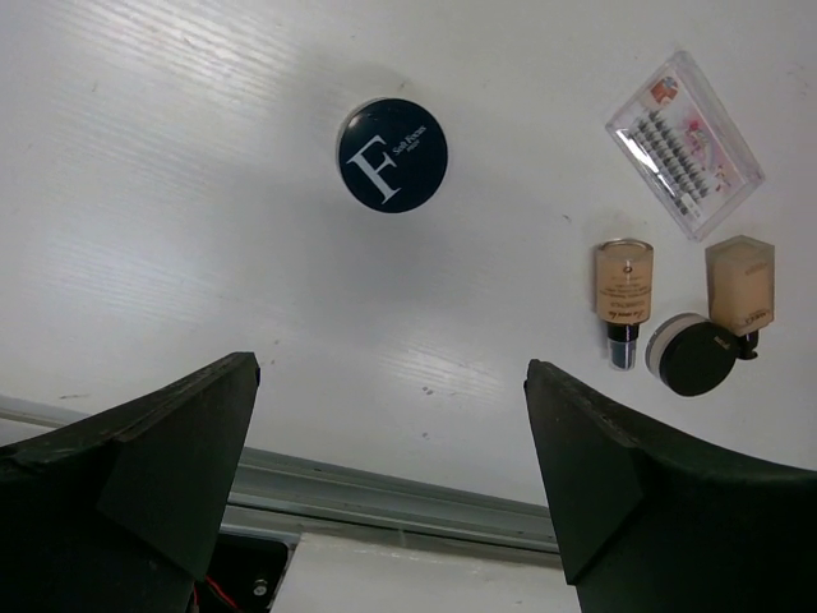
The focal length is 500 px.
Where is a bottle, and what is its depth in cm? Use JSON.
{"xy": [626, 258], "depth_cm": 33.2}
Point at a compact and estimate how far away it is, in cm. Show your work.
Location: (691, 351)
Endpoints: (661, 327), (723, 380)
Apparent size = √((723 − 661)² + (380 − 327)²) = 82 px
Actual size ≈ 6.7 cm
Depth = focal length × actual size ÷ apparent size = 500 × 6.7 ÷ 82 = 40.9 cm
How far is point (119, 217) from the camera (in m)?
0.291
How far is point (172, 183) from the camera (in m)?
0.289
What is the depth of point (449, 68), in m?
0.293
